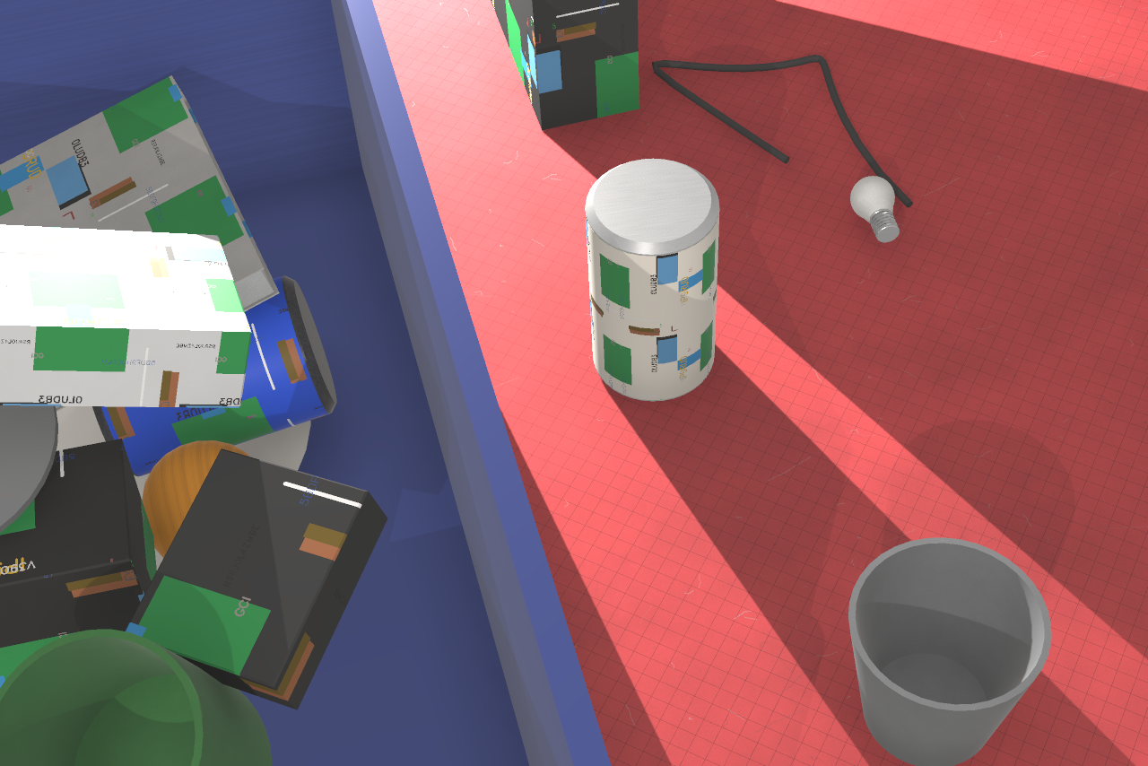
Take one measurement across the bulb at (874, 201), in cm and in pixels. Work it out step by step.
Real size ≈ 3.8 cm
Endpoints: (858, 181), (899, 230)
Size in the image = √((899 - 858)² + (230 - 181)²) = 64 px
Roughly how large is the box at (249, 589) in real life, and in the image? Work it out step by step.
Real size ≈ 8.8 cm
Endpoints: (209, 673), (305, 472)
Size in the image = √((305 - 209)² + (673 - 472)²) = 223 px
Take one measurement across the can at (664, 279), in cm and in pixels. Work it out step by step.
Real size ≈ 6.4 cm
Endpoints: (589, 279), (717, 279)
Size in the image = 717 - 589 = 128 px
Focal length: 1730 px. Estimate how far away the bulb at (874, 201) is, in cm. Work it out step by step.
Depth = focal length × real size / size in the image = 1730 × 3.8 / 64 = 102.7 cm
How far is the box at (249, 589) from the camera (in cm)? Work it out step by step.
Depth = focal length × real size / size in the image = 1730 × 8.8 / 223 = 68.3 cm
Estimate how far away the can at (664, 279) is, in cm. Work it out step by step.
Depth = focal length × real size / size in the image = 1730 × 6.4 / 128 = 86.5 cm
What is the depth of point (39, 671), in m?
0.657
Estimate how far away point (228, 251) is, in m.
0.838
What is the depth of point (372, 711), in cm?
81.1
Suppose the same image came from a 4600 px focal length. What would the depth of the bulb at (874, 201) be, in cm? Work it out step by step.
Depth = focal length × real size / size in the image = 4600 × 3.8 / 64 = 273.1 cm
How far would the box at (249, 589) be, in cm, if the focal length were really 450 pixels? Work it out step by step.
Depth = focal length × real size / size in the image = 450 × 8.8 / 223 = 17.8 cm
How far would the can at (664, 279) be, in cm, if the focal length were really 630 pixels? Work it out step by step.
Depth = focal length × real size / size in the image = 630 × 6.4 / 128 = 31.5 cm
